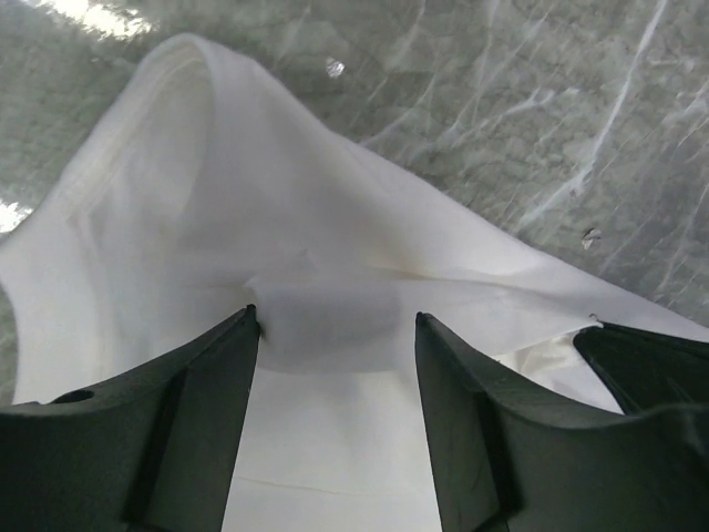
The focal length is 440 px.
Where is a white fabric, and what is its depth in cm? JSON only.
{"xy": [211, 200], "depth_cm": 15.7}
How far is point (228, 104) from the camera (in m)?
0.144
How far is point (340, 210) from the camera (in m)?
0.175
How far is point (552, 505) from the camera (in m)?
0.055
